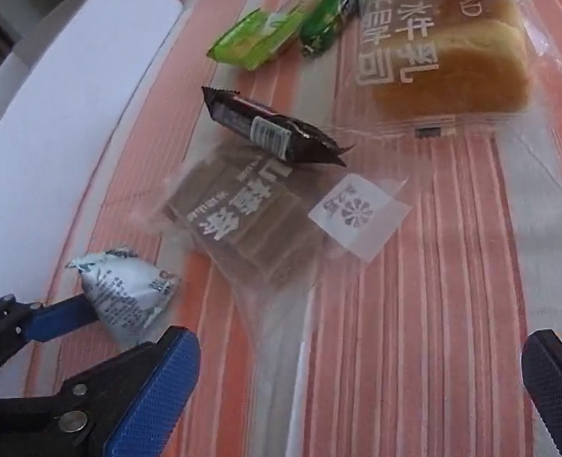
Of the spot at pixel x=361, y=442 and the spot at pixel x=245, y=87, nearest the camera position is the spot at pixel x=361, y=442.
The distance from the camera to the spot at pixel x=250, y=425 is seventeen centimetres.
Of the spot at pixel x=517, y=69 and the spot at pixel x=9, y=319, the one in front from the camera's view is the spot at pixel x=517, y=69.
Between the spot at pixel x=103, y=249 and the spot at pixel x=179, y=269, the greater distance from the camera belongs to the spot at pixel x=103, y=249.
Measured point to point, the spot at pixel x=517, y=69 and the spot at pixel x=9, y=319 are twenty-eight centimetres apart.
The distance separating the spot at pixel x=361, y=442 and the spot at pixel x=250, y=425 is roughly five centimetres.
